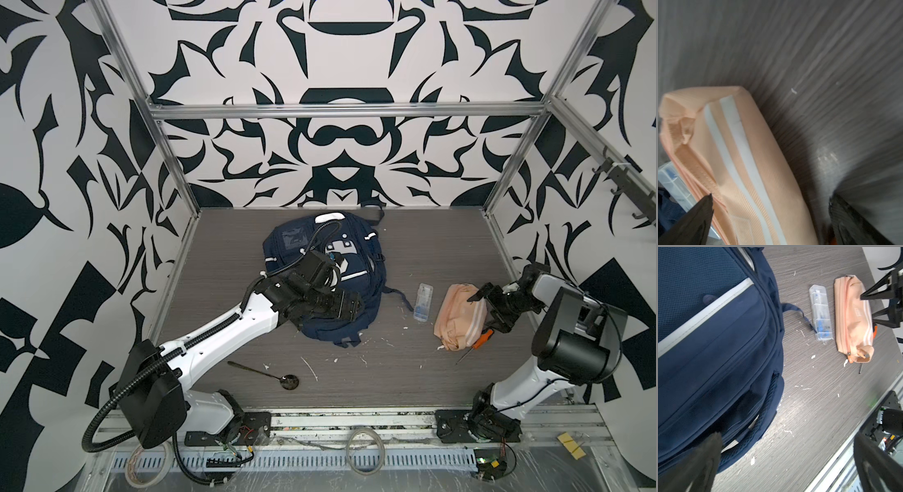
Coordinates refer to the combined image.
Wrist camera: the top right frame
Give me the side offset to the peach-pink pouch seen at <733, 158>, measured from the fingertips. Best guess: 2.1 cm left.
